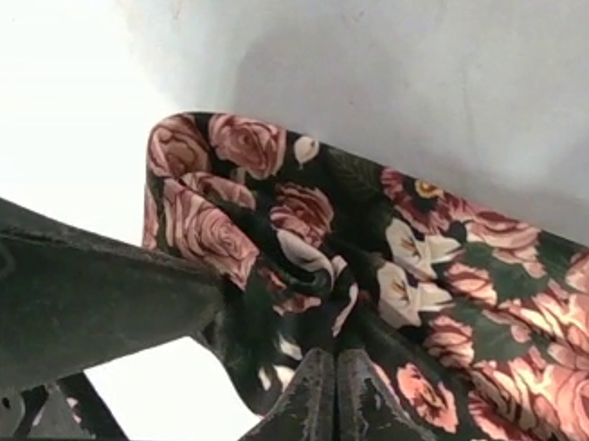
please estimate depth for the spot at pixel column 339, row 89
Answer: The distance from the camera to the spot at pixel column 339, row 89 is 17.2 centimetres.
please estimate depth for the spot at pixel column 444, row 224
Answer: The distance from the camera to the spot at pixel column 444, row 224 is 15.7 centimetres.
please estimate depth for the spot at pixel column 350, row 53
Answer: The distance from the camera to the spot at pixel column 350, row 53 is 16.8 centimetres.
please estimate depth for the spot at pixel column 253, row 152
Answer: The distance from the camera to the spot at pixel column 253, row 152 is 19.0 centimetres.
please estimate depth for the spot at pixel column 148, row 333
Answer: The distance from the camera to the spot at pixel column 148, row 333 is 17.0 centimetres.
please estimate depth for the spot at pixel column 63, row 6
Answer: The distance from the camera to the spot at pixel column 63, row 6 is 23.1 centimetres.
